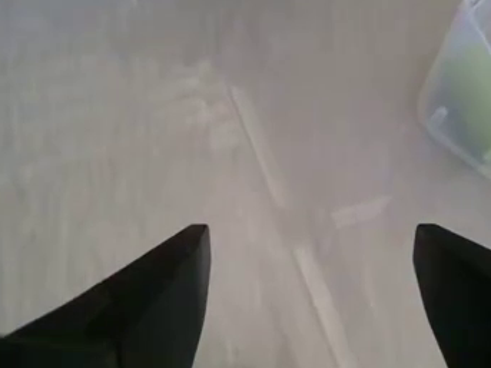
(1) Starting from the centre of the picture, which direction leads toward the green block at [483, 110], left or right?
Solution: right
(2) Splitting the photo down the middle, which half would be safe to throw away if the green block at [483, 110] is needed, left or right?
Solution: left
